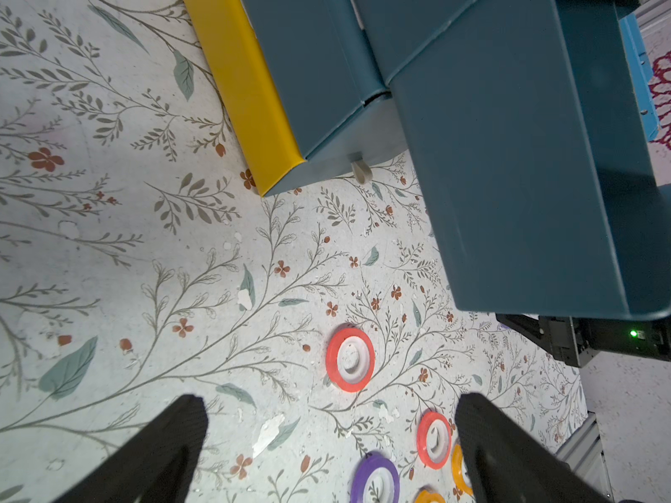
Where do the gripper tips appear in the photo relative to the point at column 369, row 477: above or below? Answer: above
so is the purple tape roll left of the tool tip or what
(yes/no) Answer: no
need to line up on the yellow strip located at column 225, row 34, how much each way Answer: left by 8.0 centimetres; up by 12.6 centimetres
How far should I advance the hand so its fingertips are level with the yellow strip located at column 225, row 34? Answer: 18.1 centimetres
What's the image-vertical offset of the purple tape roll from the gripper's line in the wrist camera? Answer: down by 20.5 centimetres
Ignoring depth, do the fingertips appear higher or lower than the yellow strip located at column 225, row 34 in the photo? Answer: lower
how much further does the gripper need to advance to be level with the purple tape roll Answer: 8.8 centimetres
